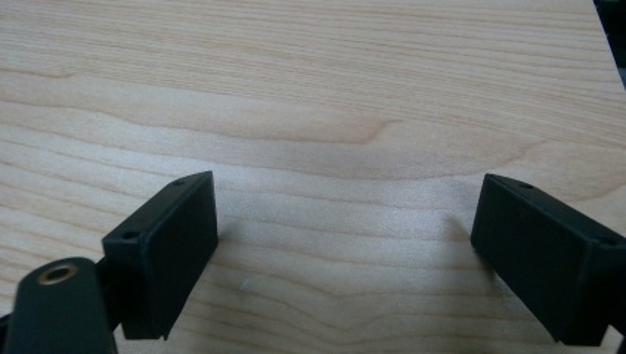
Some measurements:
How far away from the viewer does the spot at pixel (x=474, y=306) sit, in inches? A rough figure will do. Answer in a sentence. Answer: From where the picture was taken, the spot at pixel (x=474, y=306) is about 5 in away.
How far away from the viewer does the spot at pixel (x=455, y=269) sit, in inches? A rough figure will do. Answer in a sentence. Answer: From where the picture was taken, the spot at pixel (x=455, y=269) is about 5 in away.
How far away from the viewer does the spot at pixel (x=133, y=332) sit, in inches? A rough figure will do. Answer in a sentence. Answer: From where the picture was taken, the spot at pixel (x=133, y=332) is about 3 in away.
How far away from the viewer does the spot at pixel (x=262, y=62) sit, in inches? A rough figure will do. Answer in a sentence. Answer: From where the picture was taken, the spot at pixel (x=262, y=62) is about 6 in away.
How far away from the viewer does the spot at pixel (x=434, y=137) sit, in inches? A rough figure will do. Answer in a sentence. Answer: From where the picture was taken, the spot at pixel (x=434, y=137) is about 6 in away.
